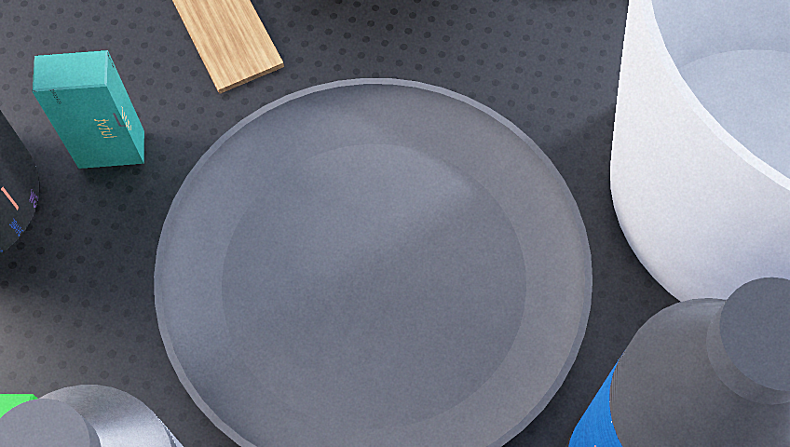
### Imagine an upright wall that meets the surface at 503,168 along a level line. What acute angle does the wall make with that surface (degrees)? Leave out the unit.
66

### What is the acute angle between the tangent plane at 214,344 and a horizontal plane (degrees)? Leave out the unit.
21

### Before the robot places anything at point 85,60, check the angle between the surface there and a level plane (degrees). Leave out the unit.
0

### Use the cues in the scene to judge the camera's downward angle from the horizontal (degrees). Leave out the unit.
66

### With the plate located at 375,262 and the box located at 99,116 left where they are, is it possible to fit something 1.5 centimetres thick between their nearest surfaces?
yes

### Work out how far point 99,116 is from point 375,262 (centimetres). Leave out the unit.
13.4

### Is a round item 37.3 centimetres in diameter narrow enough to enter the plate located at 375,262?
no

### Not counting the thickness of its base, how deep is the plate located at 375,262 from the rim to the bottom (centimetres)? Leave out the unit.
1.5

